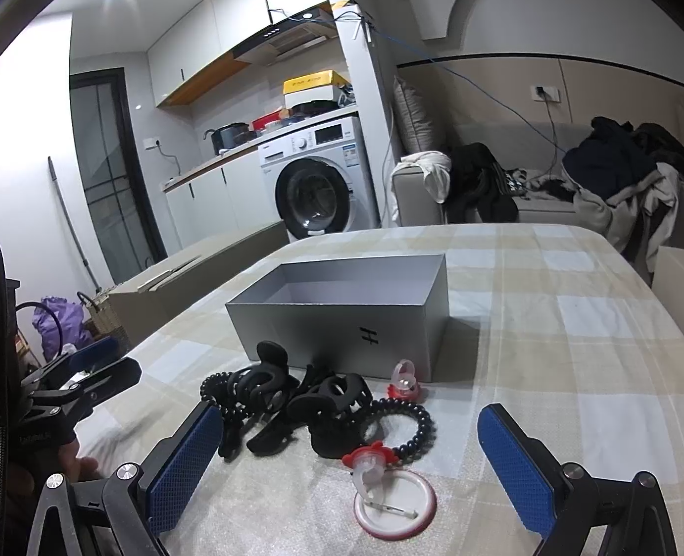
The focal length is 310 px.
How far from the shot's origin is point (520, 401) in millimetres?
163

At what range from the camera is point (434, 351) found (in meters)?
0.213

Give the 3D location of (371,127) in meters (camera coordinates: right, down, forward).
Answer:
(0.136, -0.723, 1.332)

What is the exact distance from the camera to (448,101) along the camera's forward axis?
1.546 metres

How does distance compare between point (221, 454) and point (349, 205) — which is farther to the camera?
point (349, 205)

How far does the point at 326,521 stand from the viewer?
12.1cm

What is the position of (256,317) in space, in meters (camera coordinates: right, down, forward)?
(-0.074, 0.033, 0.254)

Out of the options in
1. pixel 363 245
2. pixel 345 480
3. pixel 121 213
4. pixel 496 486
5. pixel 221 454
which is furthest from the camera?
pixel 121 213

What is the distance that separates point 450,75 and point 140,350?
196.9 cm

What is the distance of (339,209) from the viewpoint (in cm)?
148.2

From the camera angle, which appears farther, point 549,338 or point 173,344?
point 173,344

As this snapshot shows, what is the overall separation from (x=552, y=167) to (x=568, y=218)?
446mm

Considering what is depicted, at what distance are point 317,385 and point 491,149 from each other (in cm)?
168.8

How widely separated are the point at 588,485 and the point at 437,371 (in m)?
0.172

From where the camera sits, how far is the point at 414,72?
1545mm

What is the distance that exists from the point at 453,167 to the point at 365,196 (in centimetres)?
45.5

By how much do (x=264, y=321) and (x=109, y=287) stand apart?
1.525 m

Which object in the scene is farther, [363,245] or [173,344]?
[363,245]

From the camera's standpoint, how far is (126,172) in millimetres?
1865

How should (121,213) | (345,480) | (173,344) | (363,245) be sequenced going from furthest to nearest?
(121,213), (363,245), (173,344), (345,480)

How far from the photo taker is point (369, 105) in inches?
50.59

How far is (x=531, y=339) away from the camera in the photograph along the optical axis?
0.217 m

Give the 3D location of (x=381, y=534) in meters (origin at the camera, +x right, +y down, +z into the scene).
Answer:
(0.018, 0.121, 0.106)
